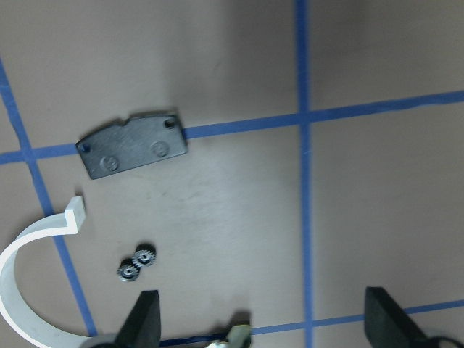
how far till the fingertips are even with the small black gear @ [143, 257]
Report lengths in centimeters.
16.7 centimeters forward.
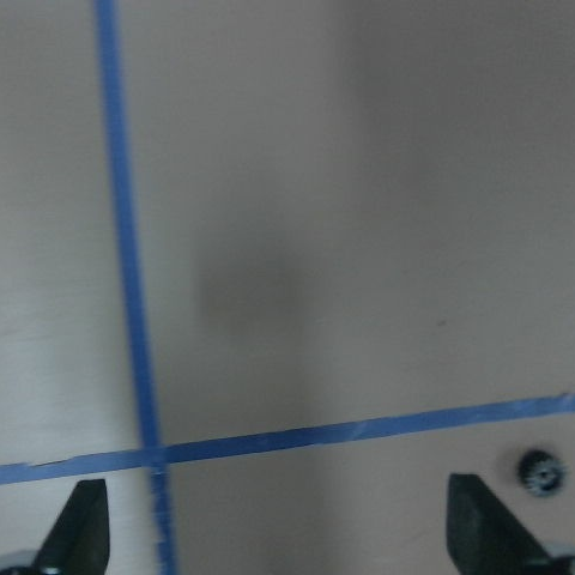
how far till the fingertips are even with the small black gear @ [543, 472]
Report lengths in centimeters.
12.4 centimeters forward.
